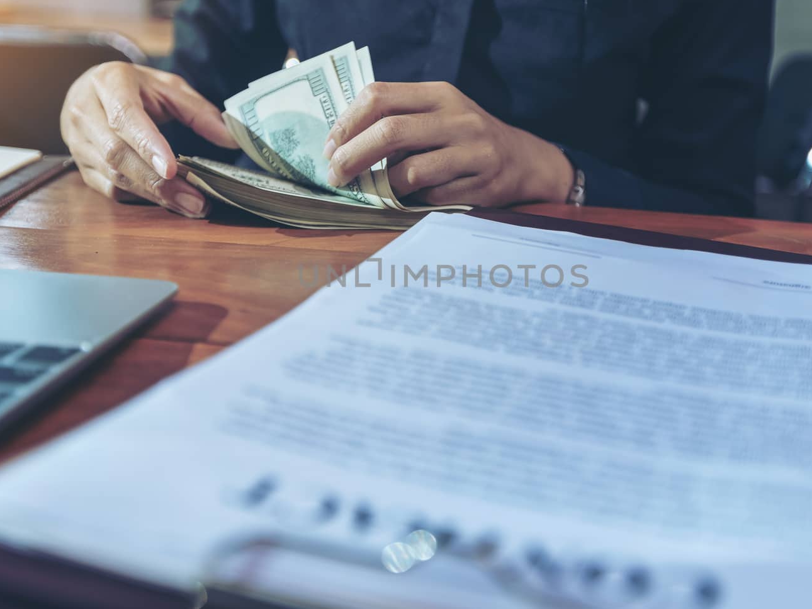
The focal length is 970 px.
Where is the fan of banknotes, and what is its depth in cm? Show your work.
Pixel: (296, 150)
Opposite edges: (232, 96), (405, 227)
Apparent size = √((405 - 232)² + (227 - 96)²) = 217 px
Physical size ≈ 12.4 cm
Depth = focal length × physical size / apparent size = 970 × 12.4 / 217 = 55.4 cm
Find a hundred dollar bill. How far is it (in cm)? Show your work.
Pixel: (298, 123)
Opposite edges: (263, 77), (378, 206)
Apparent size = √((378 - 263)² + (206 - 77)²) = 173 px
Physical size ≈ 9.9 cm
Depth = focal length × physical size / apparent size = 970 × 9.9 / 173 = 55.5 cm
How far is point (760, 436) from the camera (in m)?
0.32
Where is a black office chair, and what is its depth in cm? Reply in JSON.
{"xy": [805, 119], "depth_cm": 131.7}
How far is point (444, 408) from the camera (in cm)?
31.8
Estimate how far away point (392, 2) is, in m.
0.72
